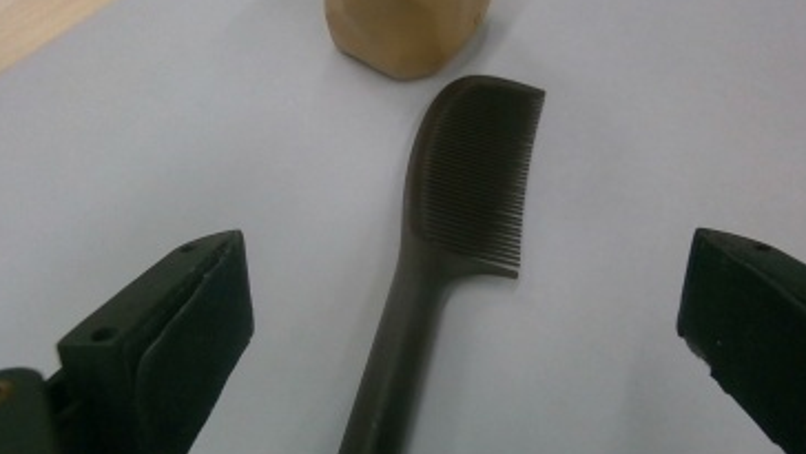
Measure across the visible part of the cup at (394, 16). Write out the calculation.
True size ≈ 7.7 cm
Endpoints: (326, 16), (483, 16)
Size in pixels = 483 − 326 = 157 px
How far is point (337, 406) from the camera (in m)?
0.17
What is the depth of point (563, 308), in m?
0.18
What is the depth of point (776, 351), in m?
0.07
